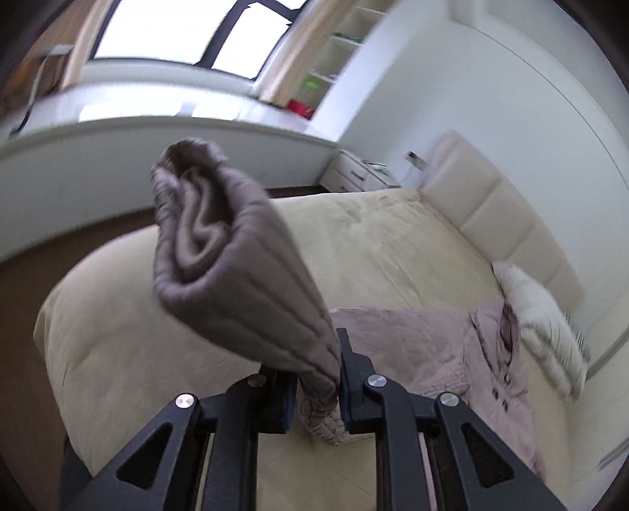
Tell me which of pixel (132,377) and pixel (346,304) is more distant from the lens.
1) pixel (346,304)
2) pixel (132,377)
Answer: 1)
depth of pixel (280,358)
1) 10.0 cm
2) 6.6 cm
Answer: 2)
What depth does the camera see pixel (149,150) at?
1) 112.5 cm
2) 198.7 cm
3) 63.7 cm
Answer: 3)
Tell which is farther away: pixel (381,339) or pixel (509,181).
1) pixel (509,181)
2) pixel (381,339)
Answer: 1)
